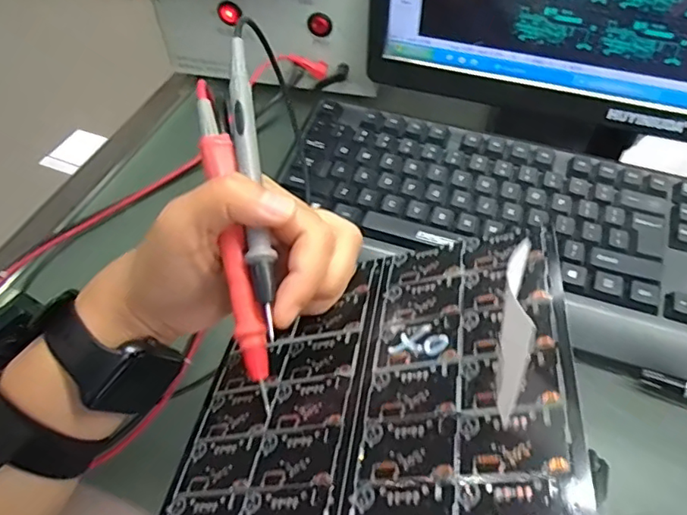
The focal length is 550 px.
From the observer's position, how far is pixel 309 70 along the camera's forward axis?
0.505m

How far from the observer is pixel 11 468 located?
26.0 centimetres

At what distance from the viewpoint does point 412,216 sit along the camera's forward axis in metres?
0.405

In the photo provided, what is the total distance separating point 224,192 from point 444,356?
11.3cm

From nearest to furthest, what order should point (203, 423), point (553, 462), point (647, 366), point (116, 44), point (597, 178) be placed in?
point (553, 462), point (203, 423), point (647, 366), point (597, 178), point (116, 44)

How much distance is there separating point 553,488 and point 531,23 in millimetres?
334

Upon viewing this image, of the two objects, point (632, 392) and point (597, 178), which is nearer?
point (632, 392)

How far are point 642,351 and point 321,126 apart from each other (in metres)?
0.292

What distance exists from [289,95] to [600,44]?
258 millimetres

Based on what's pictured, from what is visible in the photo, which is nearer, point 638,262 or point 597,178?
point 638,262

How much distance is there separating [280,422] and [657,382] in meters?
0.257

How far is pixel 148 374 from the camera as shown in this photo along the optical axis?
284mm

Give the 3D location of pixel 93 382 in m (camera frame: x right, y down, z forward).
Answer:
(-0.115, 0.058, 0.263)

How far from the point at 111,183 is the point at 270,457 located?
1.098ft

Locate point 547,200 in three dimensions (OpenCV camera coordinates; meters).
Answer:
(0.152, -0.043, 0.405)

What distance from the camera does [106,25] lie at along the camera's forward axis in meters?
1.173

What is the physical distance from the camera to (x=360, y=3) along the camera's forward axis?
453 mm

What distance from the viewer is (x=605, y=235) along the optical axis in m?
0.386

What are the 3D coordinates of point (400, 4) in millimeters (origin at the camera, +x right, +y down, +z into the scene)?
(43, -191, 413)

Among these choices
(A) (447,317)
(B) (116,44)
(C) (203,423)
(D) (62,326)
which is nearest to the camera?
(A) (447,317)

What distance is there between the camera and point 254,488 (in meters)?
0.219

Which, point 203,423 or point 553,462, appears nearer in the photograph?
point 553,462

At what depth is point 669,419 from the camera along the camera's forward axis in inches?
13.56
